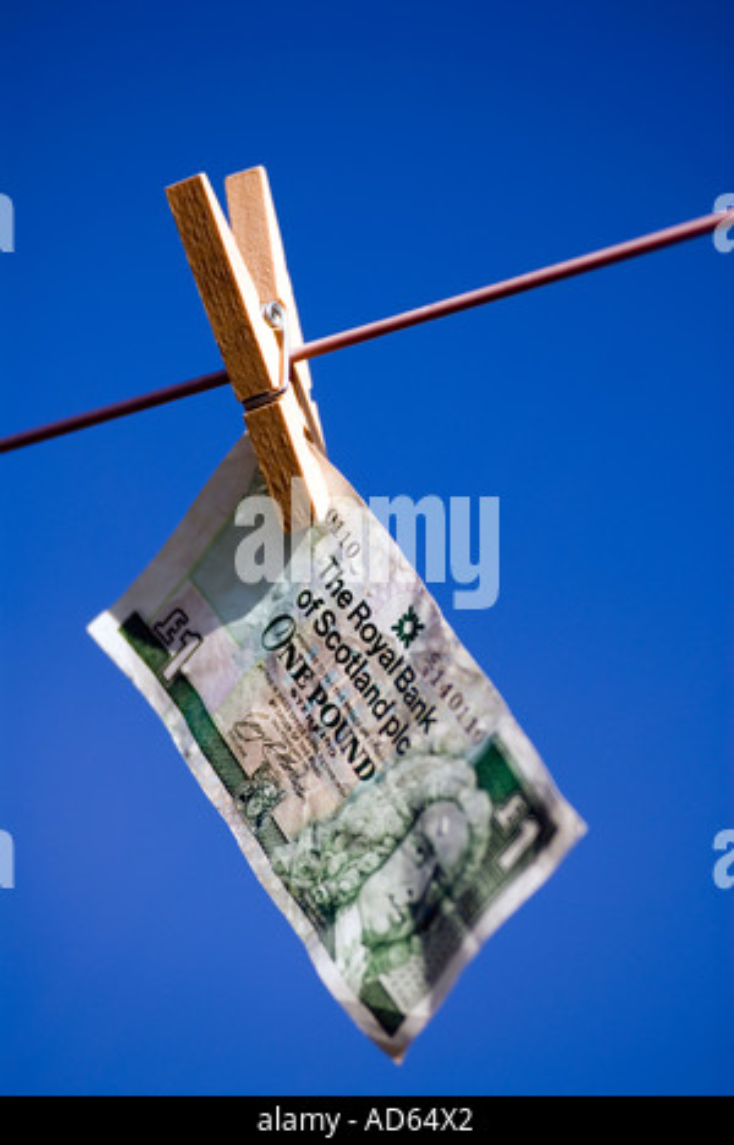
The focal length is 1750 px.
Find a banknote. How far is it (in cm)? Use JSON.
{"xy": [341, 742], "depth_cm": 38.2}
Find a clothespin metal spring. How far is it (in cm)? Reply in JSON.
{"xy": [282, 331], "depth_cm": 38.9}
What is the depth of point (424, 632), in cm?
37.7
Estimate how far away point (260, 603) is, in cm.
39.7
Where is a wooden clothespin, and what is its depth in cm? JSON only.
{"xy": [258, 331], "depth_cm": 37.9}
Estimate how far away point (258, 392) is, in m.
0.38
